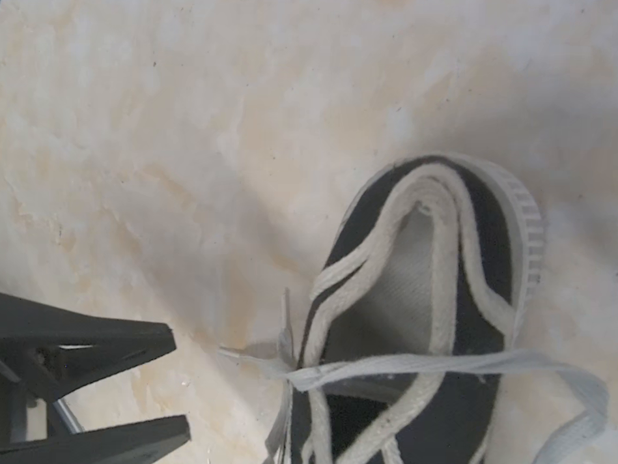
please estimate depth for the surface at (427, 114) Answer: Somewhere near 22.3 centimetres.
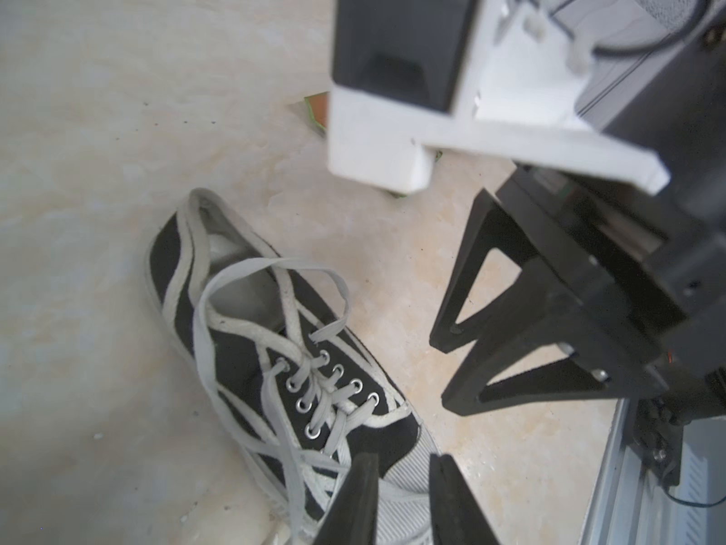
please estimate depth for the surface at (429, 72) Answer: Somewhere near 6.3 centimetres.
